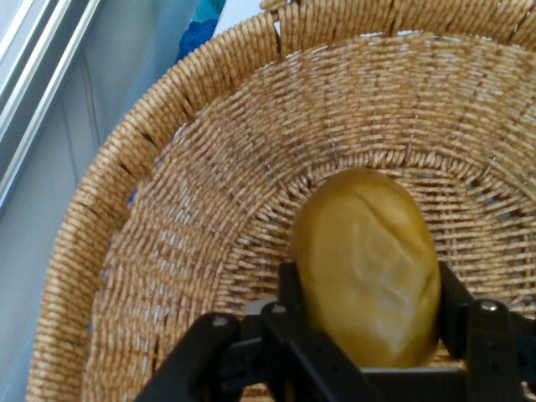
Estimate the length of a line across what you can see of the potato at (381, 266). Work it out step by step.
Real size ≈ 4.4 cm
Edge pixels: (301, 283), (436, 256)
Size in the image = √((436 - 301)² + (283 - 256)²) = 138 px
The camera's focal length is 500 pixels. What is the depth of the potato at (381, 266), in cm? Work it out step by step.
Distance = focal length × real size / size in the image = 500 × 4.4 / 138 = 15.9 cm
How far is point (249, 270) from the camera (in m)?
0.239
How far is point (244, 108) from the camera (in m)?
0.225
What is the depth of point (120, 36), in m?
0.518
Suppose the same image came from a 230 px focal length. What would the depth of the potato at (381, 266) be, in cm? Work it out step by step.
Distance = focal length × real size / size in the image = 230 × 4.4 / 138 = 7.3 cm
